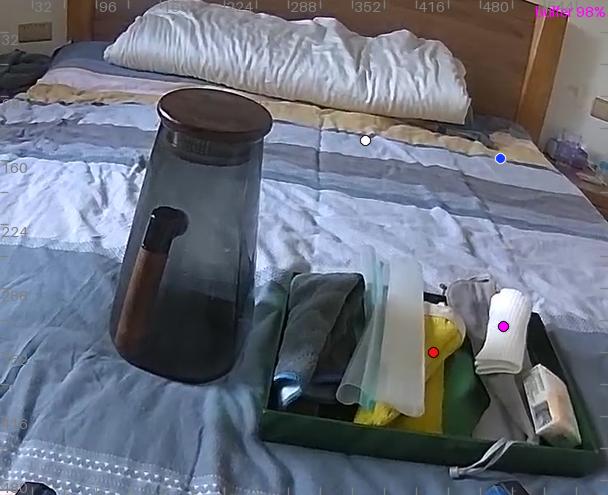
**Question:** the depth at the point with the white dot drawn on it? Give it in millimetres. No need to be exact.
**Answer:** The point with the white dot drawn on it sits about 1230 mm away.

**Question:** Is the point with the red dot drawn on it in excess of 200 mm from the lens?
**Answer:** yes

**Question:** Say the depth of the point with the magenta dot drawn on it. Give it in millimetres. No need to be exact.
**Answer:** Looks like 484 mm.

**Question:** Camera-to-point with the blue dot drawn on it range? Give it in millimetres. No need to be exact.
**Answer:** Somewhere near 1309 mm.

